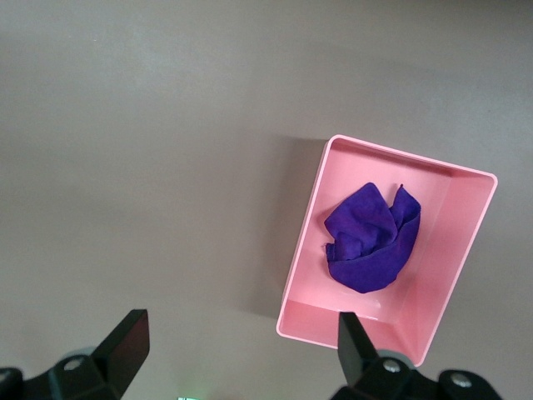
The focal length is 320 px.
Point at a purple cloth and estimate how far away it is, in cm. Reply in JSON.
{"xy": [375, 235], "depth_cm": 54.3}
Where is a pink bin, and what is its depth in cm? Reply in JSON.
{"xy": [400, 316], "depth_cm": 60.0}
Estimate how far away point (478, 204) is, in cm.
47.0
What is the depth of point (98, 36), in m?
0.52
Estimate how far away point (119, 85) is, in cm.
53.2
